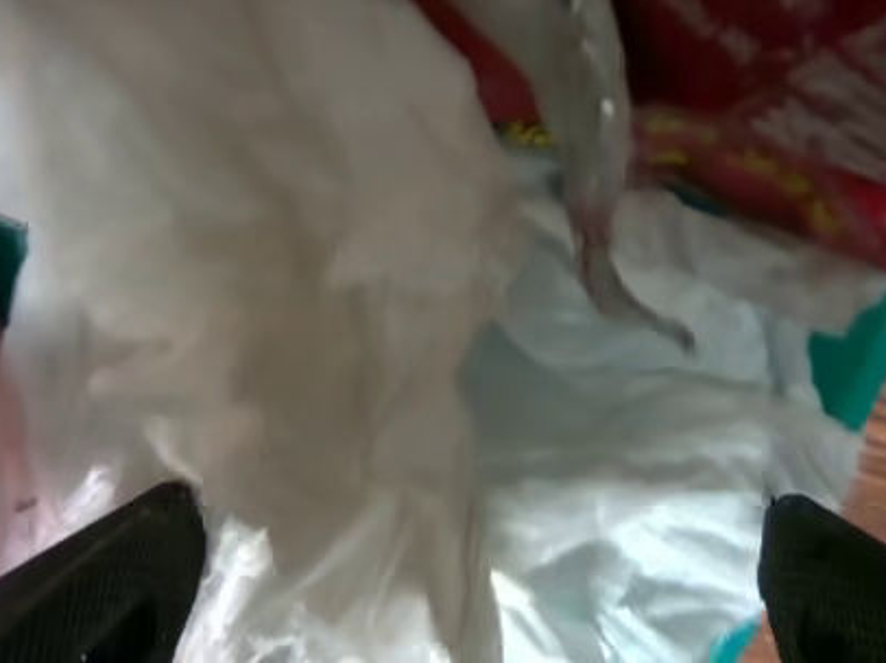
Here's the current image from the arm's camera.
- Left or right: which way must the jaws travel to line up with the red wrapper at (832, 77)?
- Right.
